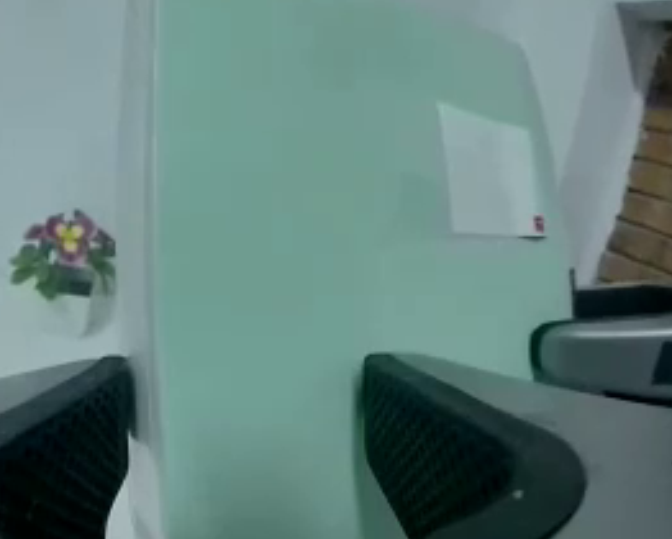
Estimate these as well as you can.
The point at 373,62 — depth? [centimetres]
10.8 centimetres
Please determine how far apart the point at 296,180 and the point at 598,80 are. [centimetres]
73.7 centimetres
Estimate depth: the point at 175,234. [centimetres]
7.9 centimetres
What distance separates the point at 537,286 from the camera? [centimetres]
16.0 centimetres
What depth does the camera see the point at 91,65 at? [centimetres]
37.1 centimetres
